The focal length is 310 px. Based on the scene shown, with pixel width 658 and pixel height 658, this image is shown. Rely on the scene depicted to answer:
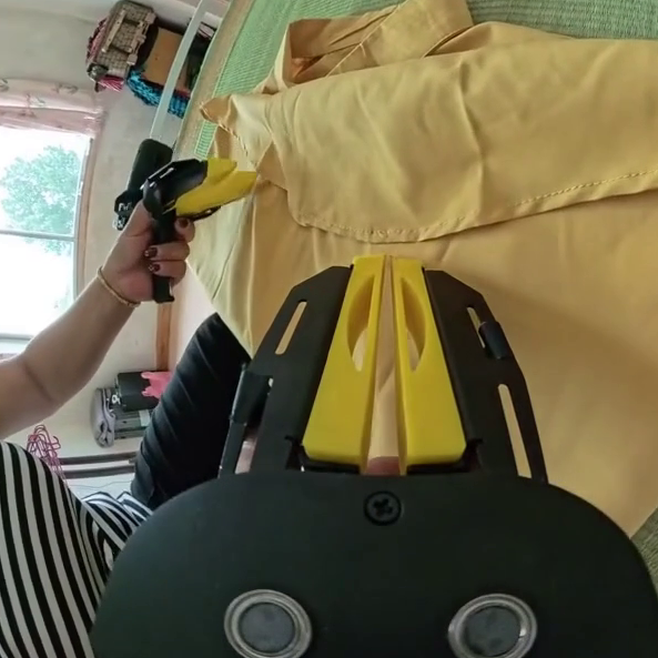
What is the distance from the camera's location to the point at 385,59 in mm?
169

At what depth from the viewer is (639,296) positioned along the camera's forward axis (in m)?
0.087

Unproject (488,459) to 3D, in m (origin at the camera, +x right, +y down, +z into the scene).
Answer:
(0.032, 0.029, 0.059)

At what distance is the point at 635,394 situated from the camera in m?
0.093

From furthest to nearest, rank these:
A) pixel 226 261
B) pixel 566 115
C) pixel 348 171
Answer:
pixel 226 261 > pixel 348 171 > pixel 566 115

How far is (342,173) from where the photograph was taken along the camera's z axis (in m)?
0.203

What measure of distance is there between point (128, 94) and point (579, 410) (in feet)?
10.645

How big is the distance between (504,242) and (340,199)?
0.411ft

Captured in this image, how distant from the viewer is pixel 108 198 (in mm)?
2357

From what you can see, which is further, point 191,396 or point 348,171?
point 191,396

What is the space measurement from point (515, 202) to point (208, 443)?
423mm

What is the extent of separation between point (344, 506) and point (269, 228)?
0.918 ft

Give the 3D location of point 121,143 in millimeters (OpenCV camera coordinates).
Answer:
(-1924, -1492, 2133)

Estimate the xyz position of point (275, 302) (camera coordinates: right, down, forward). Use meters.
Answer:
(-0.050, -0.024, 0.291)

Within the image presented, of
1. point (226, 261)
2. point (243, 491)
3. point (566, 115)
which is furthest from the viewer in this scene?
point (226, 261)

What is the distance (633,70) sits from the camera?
0.202 ft

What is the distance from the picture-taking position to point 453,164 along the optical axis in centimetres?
14.2

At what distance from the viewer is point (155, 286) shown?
1.045ft

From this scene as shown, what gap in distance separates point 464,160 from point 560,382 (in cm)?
12.4

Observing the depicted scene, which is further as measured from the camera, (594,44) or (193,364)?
(193,364)

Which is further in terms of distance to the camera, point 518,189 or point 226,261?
point 226,261

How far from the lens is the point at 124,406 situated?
10.773 ft

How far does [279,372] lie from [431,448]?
4.1cm
